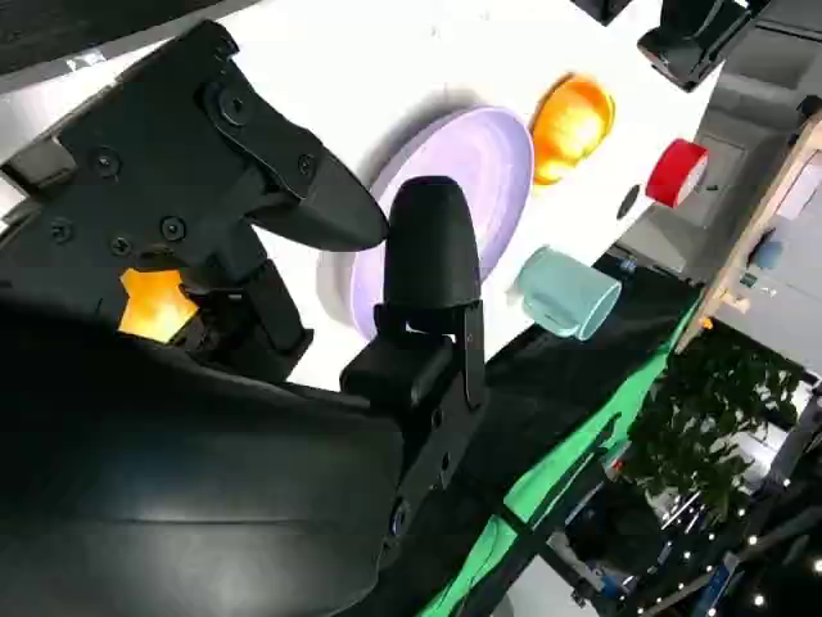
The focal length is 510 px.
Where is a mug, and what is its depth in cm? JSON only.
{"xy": [569, 298], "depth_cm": 54.5}
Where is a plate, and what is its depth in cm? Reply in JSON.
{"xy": [480, 147], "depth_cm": 36.7}
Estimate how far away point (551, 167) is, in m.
0.42
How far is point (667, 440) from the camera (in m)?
3.73
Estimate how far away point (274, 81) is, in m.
0.23
